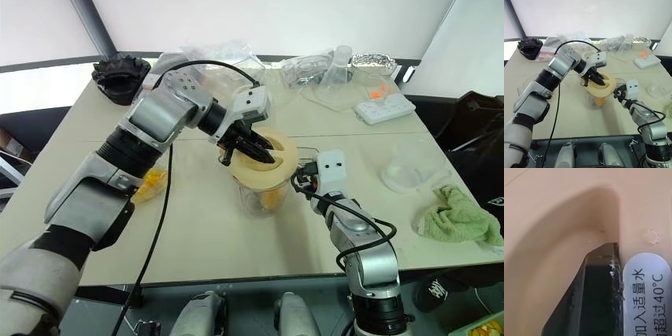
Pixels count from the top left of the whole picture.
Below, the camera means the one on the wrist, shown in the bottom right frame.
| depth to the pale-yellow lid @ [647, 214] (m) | 0.10 |
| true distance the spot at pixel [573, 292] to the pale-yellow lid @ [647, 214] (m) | 0.04 |
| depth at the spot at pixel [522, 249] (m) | 0.10 |
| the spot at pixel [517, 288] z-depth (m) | 0.10 |
